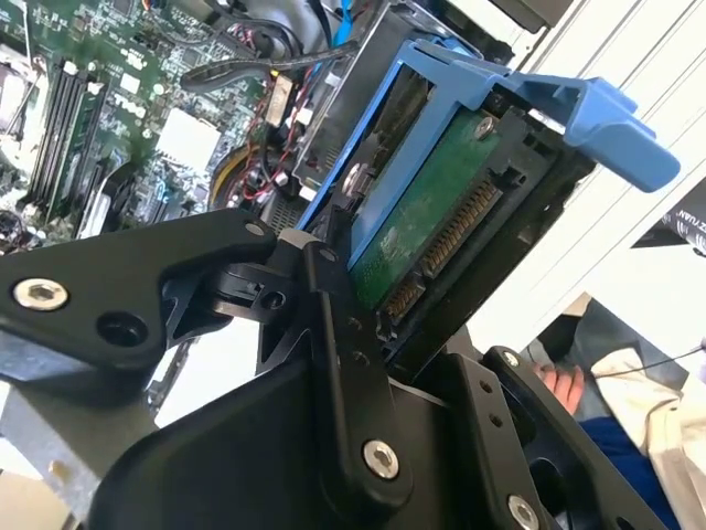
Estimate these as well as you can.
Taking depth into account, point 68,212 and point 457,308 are 43 centimetres apart.
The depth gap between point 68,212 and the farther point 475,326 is 12 centimetres.
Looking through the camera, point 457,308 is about 10 centimetres away.
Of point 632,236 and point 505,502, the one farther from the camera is point 632,236.
